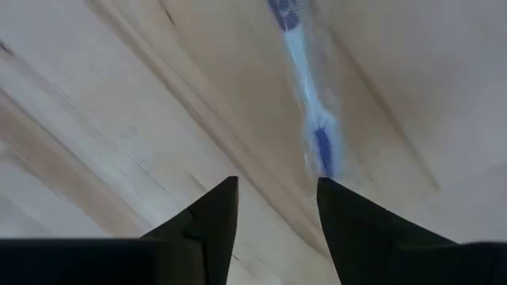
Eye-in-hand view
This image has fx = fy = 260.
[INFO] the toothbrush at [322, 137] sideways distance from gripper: Right: 2 centimeters
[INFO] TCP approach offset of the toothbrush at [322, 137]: 1 centimeter
